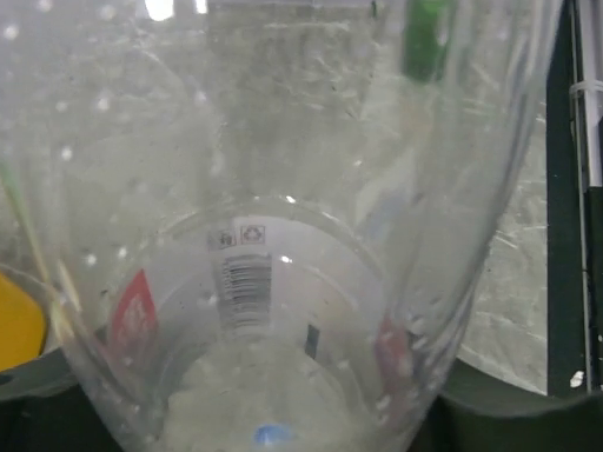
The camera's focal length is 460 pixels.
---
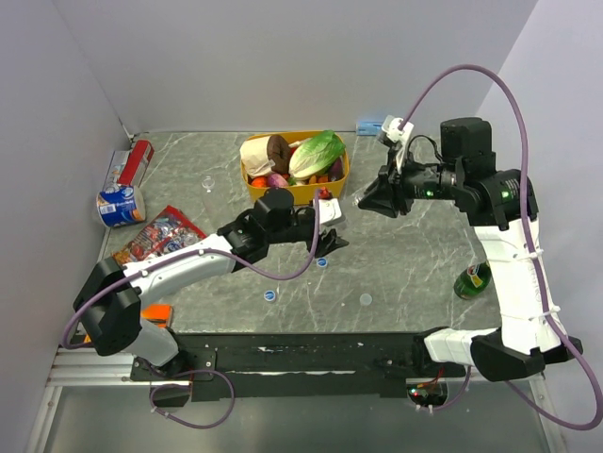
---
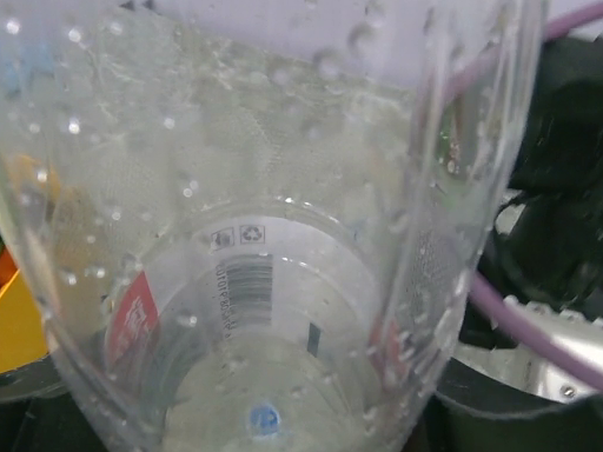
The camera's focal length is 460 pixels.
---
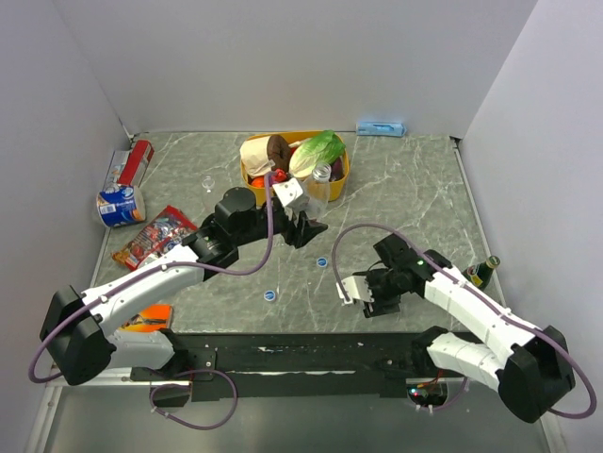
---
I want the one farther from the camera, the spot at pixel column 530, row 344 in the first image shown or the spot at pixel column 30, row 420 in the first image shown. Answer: the spot at pixel column 530, row 344 in the first image shown
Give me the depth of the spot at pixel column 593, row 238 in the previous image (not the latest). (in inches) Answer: 9.5 inches
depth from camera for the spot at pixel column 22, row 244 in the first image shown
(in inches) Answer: 17.3 inches
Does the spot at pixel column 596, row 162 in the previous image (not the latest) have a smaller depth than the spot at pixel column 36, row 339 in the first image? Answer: yes
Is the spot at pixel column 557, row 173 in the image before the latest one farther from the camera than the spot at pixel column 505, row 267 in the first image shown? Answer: no
